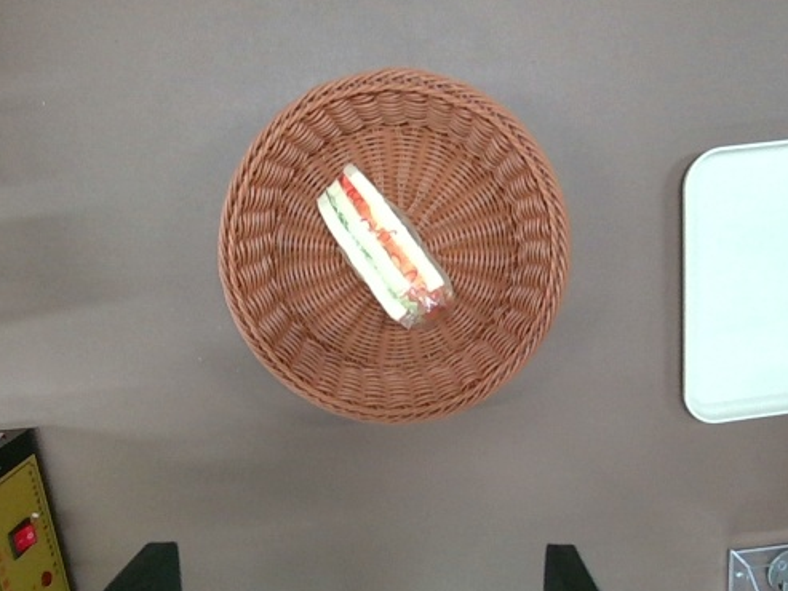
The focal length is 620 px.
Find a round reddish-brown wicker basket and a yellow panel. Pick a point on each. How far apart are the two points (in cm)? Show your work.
Round reddish-brown wicker basket: pixel (282, 283), depth ≈ 56.2 cm
Yellow panel: pixel (18, 547), depth ≈ 54.5 cm
Offset in the image plane ≈ 32.9 cm
Depth offset = 56.2 - 54.5 = 1.7 cm
Distance = √(offset in the image plane² + depth offset²) = √(32.9² + 1.7²) = 32.9 cm
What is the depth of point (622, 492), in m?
0.645
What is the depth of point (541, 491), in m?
0.640
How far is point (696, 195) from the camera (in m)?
0.570
